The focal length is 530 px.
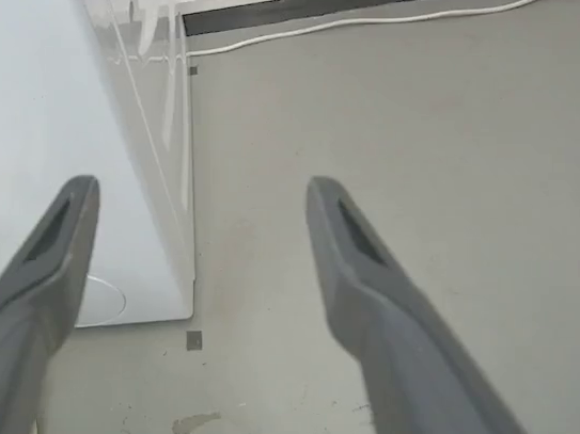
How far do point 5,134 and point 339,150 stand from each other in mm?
465

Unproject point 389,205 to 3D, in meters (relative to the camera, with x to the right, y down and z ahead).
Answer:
(0.111, -0.016, 0.643)

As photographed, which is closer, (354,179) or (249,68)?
(354,179)

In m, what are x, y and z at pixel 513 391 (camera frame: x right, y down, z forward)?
(0.192, 0.152, 0.520)

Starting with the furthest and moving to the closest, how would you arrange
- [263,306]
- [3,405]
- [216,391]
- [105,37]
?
1. [263,306]
2. [216,391]
3. [105,37]
4. [3,405]

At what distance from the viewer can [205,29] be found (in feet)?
2.77

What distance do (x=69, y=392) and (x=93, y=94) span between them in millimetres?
354

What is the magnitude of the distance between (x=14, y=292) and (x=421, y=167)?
0.64m

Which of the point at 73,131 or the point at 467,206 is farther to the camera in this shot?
the point at 467,206

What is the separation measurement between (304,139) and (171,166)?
27.0cm

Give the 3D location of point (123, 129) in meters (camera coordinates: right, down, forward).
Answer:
(-0.104, -0.055, 0.313)

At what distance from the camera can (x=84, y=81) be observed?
0.906 ft

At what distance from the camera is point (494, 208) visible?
63.6 centimetres

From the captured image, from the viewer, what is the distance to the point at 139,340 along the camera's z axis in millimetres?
545

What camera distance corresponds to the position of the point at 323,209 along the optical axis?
103 millimetres

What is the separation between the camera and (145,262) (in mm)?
434

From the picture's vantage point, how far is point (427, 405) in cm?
7.3

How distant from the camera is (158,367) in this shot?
0.53m

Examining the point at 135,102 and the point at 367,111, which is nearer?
the point at 135,102

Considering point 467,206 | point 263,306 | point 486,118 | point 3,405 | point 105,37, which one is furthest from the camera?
point 486,118

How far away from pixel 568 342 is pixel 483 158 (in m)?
0.23

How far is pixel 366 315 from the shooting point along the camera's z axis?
0.09 metres

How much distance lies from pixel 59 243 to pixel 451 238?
1.875ft
